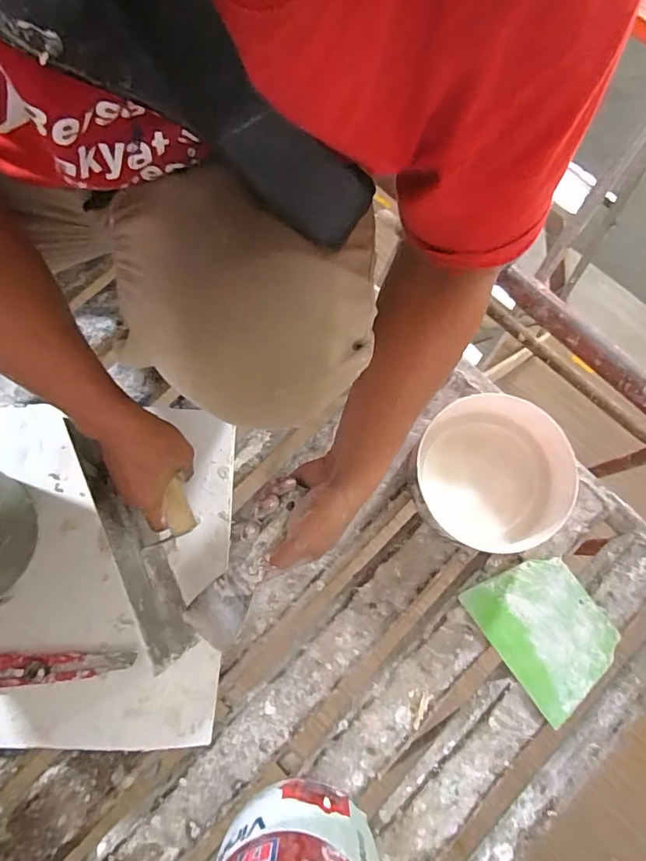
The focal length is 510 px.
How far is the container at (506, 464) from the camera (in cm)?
60.7
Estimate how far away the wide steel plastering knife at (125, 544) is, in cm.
52.9
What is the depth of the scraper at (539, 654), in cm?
59.6
